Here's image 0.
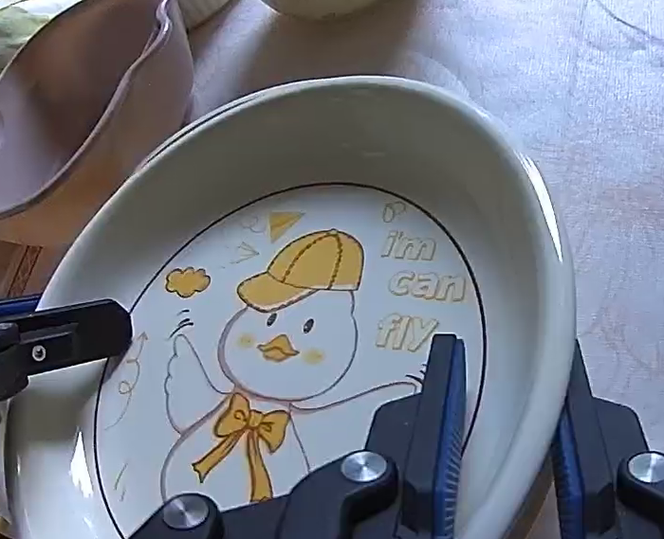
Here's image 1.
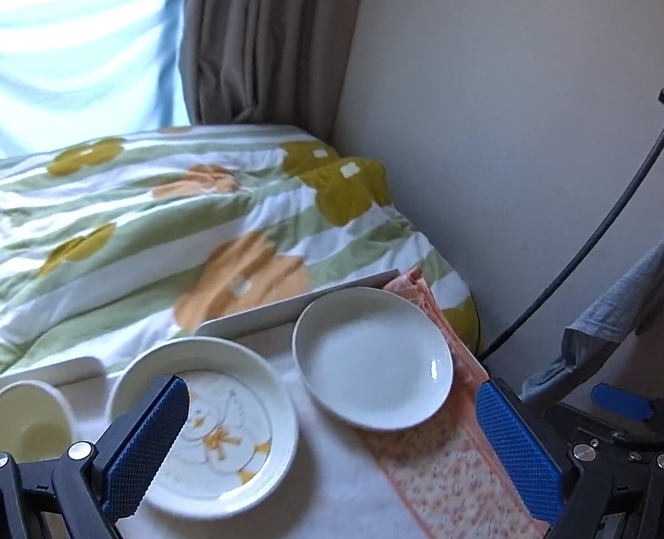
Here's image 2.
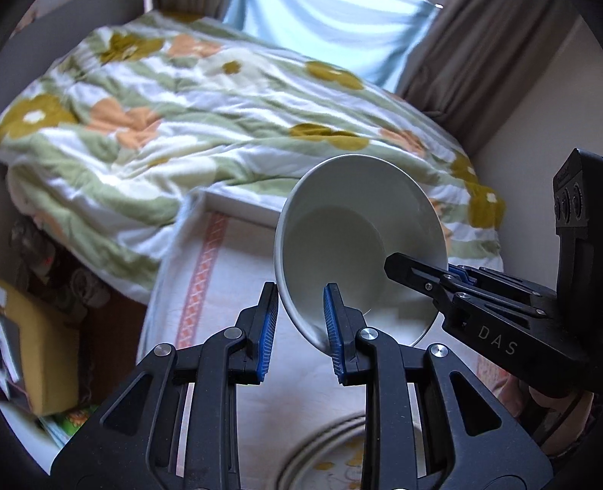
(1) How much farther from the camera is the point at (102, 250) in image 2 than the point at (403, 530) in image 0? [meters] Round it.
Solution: 0.27 meters.
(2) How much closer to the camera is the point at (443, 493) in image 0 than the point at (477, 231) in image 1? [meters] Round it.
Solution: 0.85 meters.
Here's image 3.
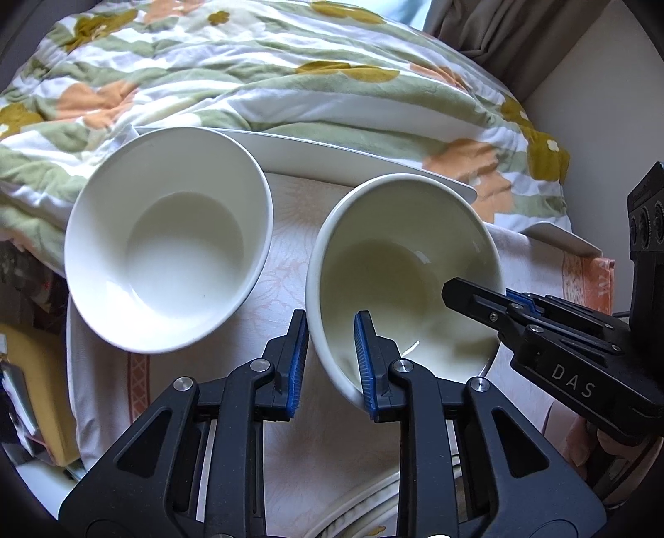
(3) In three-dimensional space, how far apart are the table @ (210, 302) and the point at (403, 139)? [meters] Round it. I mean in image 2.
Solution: 0.86 meters.
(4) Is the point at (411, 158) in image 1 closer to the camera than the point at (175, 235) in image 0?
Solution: No.
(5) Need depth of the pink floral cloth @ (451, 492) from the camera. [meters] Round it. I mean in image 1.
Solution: 0.28 meters.
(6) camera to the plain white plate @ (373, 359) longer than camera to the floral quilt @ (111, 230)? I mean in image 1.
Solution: No.
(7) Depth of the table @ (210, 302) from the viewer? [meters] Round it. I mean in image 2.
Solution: 0.22 meters.
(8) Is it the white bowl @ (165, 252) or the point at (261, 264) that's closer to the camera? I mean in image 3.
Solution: The point at (261, 264).
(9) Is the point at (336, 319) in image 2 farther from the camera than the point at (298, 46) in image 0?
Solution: No.
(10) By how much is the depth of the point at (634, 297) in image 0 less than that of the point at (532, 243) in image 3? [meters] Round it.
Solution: 0.07 meters.
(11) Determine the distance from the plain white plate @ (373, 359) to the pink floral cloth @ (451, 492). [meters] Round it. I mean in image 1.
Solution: 0.18 meters.
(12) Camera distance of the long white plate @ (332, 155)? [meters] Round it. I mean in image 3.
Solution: 0.16 meters.
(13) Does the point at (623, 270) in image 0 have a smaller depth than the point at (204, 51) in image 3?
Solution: Yes.
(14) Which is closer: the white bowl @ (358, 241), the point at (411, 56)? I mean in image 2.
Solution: The white bowl @ (358, 241).
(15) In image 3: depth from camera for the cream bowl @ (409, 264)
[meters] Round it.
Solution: 0.16 meters.
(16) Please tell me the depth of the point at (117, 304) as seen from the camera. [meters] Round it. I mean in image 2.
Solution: 0.72 meters.
